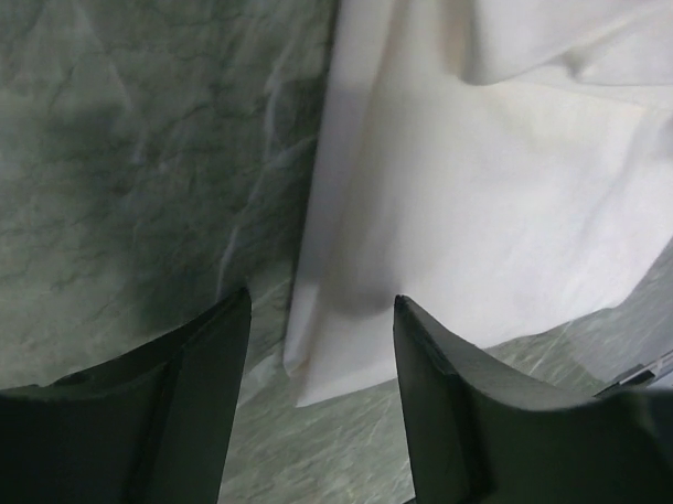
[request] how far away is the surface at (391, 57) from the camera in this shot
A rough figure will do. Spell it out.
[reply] Twelve centimetres
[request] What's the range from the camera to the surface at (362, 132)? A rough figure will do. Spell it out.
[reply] Thirteen centimetres
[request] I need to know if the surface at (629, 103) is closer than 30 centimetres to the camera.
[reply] Yes
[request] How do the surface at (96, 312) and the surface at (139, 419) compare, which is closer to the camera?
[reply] The surface at (139, 419)
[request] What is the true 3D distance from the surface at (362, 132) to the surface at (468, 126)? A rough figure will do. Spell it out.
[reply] Three centimetres
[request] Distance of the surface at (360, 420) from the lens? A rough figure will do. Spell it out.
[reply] Twenty-five centimetres
